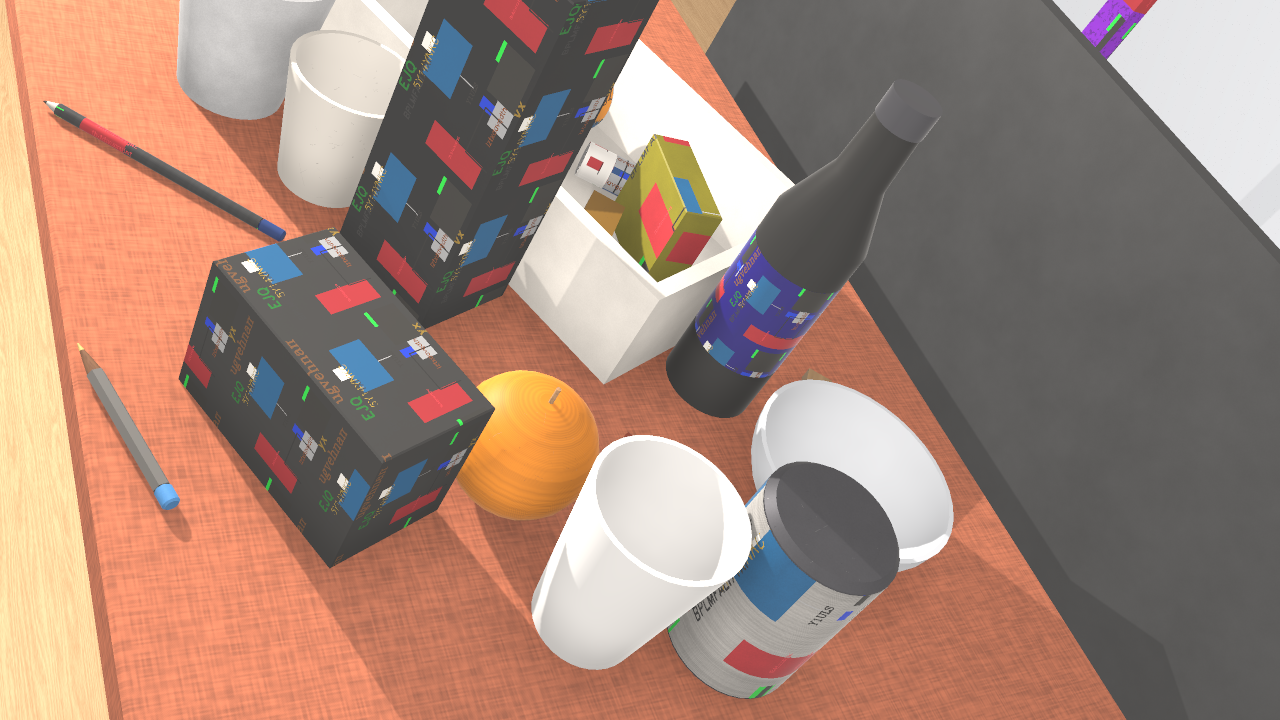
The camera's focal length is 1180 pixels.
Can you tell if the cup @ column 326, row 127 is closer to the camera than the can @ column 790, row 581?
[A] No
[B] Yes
A
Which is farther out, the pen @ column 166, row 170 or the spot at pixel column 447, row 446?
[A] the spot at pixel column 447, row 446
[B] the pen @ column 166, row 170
B
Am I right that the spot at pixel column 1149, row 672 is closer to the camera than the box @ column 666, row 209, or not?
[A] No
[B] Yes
A
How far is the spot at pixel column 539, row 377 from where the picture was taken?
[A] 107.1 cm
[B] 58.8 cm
B
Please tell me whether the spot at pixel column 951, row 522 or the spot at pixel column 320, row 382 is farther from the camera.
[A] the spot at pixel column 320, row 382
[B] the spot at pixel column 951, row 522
B
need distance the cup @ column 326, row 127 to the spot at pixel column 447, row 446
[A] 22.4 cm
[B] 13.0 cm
A
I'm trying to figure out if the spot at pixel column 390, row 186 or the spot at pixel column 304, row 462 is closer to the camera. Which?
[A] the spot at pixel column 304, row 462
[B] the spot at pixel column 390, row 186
A
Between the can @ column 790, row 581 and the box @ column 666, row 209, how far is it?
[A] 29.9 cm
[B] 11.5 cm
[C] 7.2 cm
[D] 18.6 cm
A
